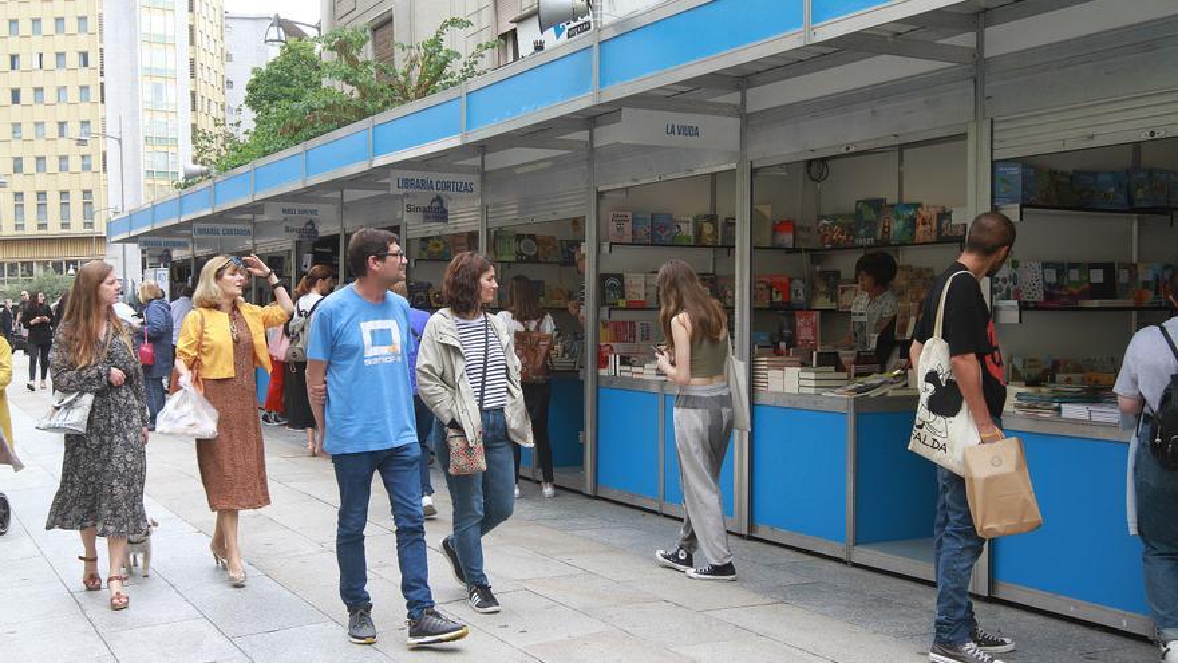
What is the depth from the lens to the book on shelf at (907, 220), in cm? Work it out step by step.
Edges: (905, 202), (905, 244)
Real span across the view ~ 31.1 cm
Apparent span = 244 - 202 = 42 px
Focal length ~ 1210 px
Distance = focal length * real span / apparent span = 1210 * 31.1 / 42 = 896.0 cm
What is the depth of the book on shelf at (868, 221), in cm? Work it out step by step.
Edges: (870, 198), (870, 245)
Real span across the view ~ 36.7 cm
Apparent span = 245 - 198 = 47 px
Distance = focal length * real span / apparent span = 1210 * 36.7 / 47 = 944.8 cm
